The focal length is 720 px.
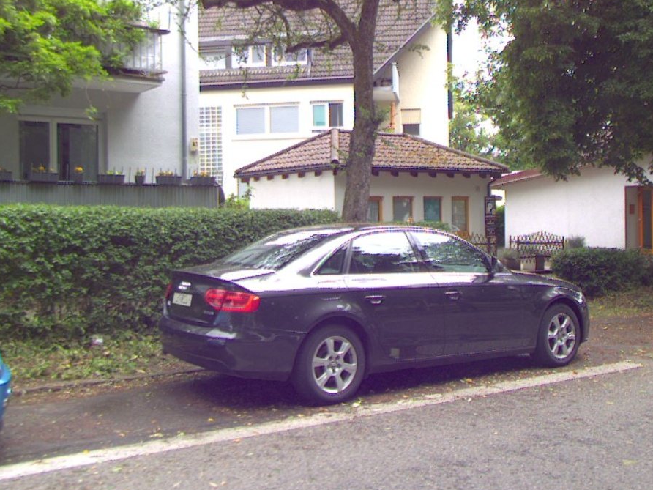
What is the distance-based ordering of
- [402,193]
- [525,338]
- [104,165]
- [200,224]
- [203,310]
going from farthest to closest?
[402,193]
[104,165]
[200,224]
[525,338]
[203,310]

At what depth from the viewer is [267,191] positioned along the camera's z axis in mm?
20833

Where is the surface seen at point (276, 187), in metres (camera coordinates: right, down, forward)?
(-1.44, -1.60, 20.49)

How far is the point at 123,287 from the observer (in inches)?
302

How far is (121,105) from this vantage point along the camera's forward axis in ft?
49.1

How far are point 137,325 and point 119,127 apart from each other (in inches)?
323

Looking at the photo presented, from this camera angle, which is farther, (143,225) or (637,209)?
(637,209)

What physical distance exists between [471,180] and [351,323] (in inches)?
644

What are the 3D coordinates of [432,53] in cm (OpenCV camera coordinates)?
(464, -804, 3128)

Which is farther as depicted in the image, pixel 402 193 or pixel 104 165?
pixel 402 193

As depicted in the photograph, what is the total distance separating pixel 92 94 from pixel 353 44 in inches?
268

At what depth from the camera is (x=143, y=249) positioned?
7.73 metres

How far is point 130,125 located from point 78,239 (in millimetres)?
8344

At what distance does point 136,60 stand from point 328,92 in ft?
50.9

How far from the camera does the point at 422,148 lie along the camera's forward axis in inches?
829

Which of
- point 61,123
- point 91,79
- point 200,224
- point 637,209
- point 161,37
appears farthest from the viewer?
point 637,209

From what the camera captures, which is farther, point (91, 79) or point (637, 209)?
point (637, 209)

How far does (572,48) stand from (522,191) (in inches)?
519

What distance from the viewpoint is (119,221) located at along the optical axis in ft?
24.5

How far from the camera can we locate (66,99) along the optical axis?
14.3m

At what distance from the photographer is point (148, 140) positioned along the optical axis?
606 inches

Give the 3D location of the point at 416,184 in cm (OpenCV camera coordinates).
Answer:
(252, -163, 2032)

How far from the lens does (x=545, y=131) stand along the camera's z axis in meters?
12.9
